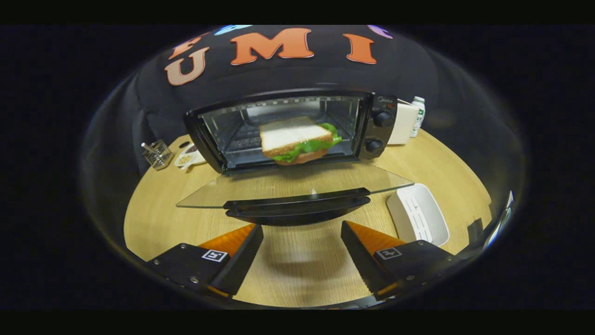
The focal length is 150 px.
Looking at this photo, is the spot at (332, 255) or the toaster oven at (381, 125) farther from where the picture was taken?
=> toaster oven at (381, 125)
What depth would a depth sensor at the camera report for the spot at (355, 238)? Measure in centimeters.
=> 11.0
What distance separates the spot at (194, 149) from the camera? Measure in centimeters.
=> 50.8
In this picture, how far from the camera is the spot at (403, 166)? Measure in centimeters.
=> 31.2
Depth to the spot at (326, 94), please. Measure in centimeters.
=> 19.4
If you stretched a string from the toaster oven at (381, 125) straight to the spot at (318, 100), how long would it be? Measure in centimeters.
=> 12.2
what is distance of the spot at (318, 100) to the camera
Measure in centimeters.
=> 20.2
